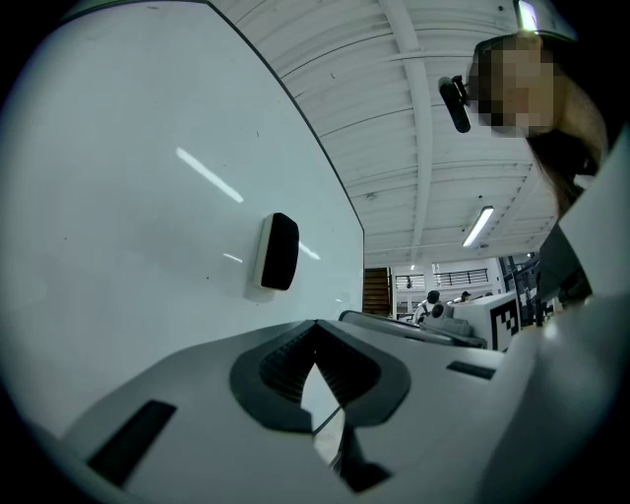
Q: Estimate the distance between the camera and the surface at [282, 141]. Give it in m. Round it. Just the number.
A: 0.3
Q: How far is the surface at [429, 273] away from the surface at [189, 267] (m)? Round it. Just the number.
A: 4.5
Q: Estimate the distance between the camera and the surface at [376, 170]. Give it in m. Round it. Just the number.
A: 1.6
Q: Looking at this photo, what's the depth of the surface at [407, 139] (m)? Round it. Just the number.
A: 1.2
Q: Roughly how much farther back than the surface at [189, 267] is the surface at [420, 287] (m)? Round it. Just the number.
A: 3.6
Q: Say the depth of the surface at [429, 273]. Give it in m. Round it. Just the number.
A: 3.3
